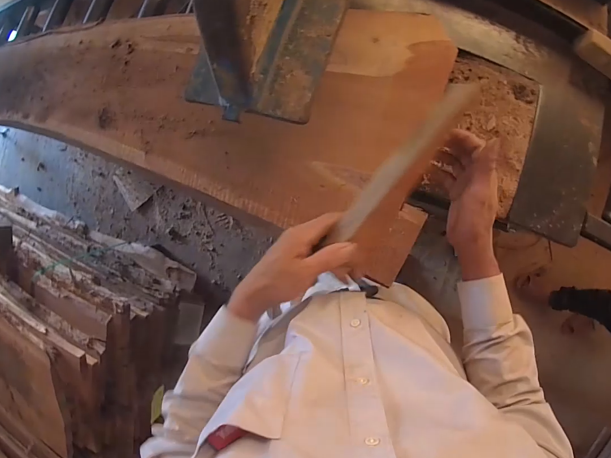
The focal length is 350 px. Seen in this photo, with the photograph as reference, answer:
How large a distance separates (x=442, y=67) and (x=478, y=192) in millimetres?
259

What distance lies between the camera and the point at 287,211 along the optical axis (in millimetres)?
535

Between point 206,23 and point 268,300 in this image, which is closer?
point 206,23

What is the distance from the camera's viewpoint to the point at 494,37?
0.496 meters

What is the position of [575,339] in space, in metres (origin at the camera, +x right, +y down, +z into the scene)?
(1.346, 0.513, 1.278)

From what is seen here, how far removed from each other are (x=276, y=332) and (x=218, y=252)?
1199 mm

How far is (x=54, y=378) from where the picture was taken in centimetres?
56.8

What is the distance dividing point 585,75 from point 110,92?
0.934 m

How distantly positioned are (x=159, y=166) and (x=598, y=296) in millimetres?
1551

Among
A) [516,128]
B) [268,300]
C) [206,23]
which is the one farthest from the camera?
[516,128]

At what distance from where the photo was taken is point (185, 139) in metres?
0.558

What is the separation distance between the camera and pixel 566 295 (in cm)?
116.9

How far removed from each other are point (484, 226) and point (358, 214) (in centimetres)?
14.6

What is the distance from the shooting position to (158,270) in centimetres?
140.5

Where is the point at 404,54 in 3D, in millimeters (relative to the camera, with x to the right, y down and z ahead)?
(149, -288, 495)

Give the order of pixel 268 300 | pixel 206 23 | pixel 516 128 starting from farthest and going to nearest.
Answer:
pixel 516 128
pixel 268 300
pixel 206 23

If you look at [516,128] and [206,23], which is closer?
[206,23]

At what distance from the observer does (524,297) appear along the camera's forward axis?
4.421ft

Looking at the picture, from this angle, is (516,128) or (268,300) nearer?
(268,300)

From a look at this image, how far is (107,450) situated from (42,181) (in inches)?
71.87

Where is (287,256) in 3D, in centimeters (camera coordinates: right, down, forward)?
(-2.0, 3.0, 38.2)

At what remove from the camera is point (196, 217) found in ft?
5.224

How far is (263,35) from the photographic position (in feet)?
1.144
